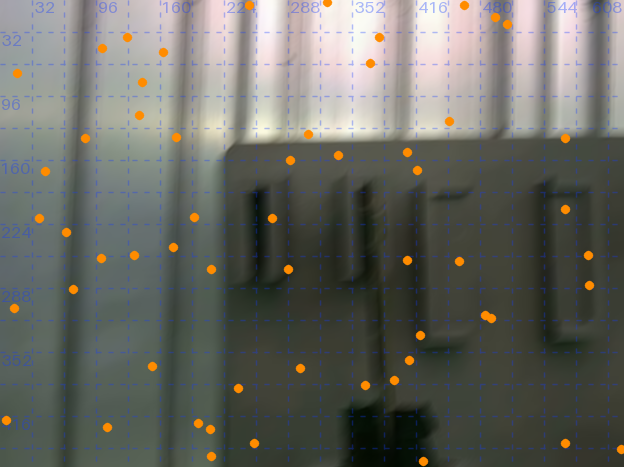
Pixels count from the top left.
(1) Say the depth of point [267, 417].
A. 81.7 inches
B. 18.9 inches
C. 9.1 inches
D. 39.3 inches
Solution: C
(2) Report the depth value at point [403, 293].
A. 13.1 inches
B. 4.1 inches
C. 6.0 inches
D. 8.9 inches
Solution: D
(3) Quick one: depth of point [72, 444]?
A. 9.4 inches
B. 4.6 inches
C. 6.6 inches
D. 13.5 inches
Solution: A
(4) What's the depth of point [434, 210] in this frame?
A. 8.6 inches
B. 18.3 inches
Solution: A
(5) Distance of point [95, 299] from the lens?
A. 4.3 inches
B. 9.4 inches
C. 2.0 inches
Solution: B
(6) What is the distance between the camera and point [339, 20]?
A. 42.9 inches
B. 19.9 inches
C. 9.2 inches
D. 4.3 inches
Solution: C
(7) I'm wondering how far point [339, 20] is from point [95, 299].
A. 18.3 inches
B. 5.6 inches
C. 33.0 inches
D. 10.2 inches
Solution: B
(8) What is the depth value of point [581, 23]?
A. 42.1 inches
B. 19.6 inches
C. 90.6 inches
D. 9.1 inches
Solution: D
